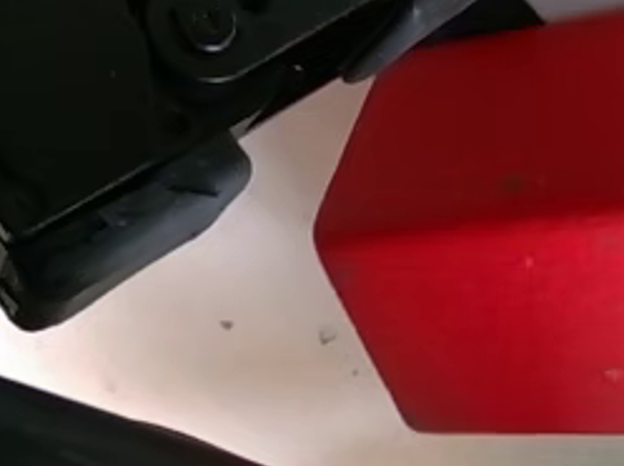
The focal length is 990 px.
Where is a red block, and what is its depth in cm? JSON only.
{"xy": [522, 234], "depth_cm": 11.8}
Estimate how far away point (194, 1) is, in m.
0.088
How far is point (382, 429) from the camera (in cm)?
23.3
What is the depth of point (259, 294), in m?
0.213
